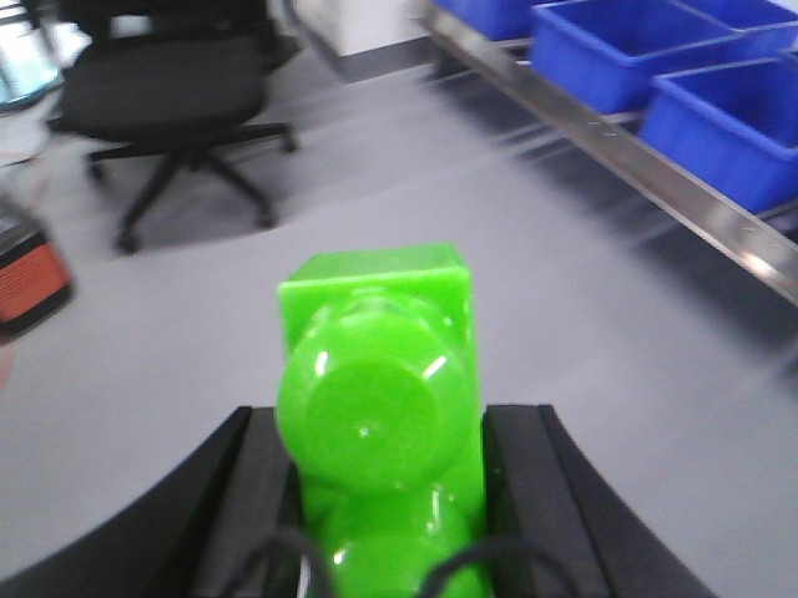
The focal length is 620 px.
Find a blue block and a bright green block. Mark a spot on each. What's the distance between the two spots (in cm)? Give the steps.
Blue block: pixel (725, 121), depth ≈ 127.2 cm
Bright green block: pixel (378, 405), depth ≈ 9.1 cm
Offset across the image ≈ 76.2 cm
Depth offset = 127.2 - 9.1 = 118.1 cm
Total distance = sqrt(offset across the image^2 + depth offset^2) = sqrt(76.2^2 + 118.1^2) = 140.5 cm
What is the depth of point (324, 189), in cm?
195.2
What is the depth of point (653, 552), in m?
0.08
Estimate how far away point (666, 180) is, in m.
1.43
